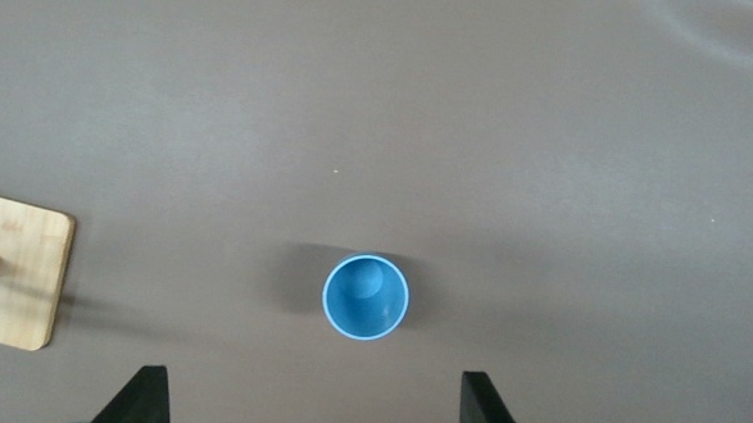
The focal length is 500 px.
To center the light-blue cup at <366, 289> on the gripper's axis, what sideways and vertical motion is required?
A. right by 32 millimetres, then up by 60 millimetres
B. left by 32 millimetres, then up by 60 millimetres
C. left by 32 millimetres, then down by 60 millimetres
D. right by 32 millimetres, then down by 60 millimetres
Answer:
D. right by 32 millimetres, then down by 60 millimetres
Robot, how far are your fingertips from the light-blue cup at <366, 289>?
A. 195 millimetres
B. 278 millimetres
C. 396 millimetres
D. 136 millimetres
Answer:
C. 396 millimetres
